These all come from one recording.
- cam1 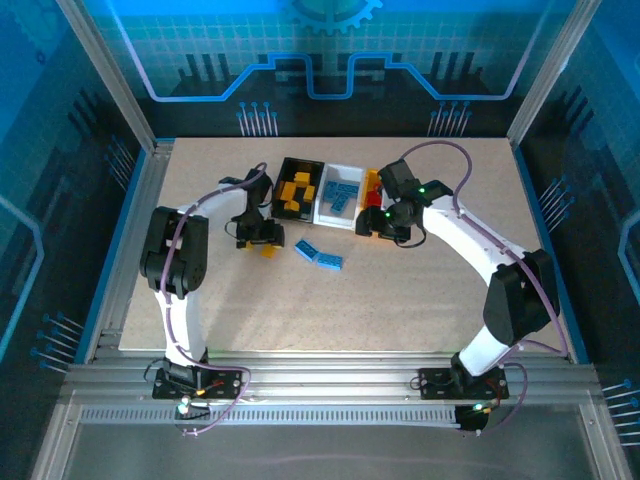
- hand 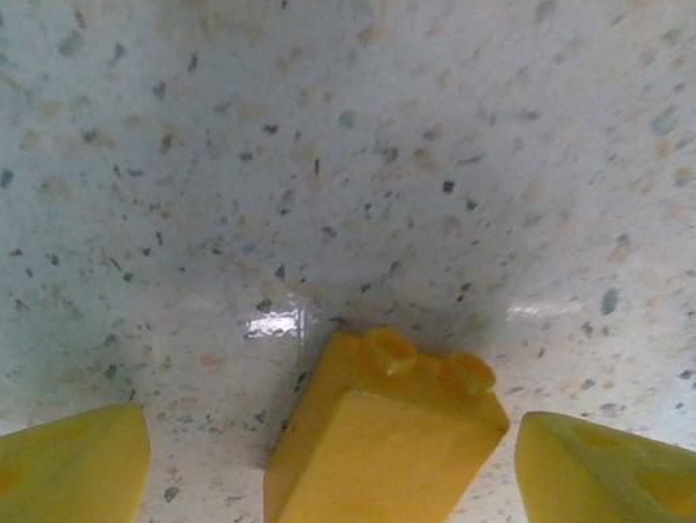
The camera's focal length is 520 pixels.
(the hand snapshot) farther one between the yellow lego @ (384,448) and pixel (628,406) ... pixel (628,406)
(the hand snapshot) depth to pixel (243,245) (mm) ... 84
